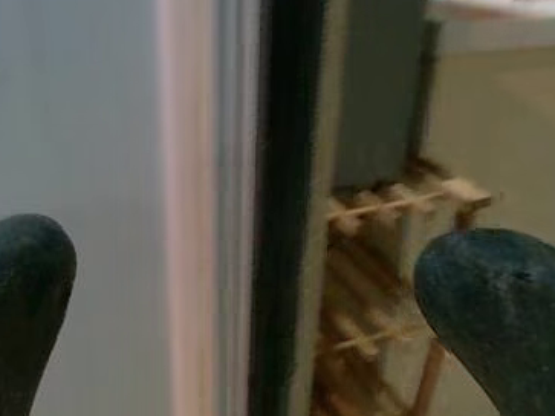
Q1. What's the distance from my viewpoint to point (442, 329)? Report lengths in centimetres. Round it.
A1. approximately 10 cm

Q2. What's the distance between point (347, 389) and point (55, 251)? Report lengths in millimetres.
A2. approximately 795 mm

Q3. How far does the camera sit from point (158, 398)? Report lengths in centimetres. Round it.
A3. approximately 28 cm

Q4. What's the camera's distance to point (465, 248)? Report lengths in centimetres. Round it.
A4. approximately 10 cm

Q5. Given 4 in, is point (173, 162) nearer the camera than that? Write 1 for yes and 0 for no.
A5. 0

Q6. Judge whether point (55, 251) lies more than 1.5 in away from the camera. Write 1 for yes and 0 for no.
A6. 1

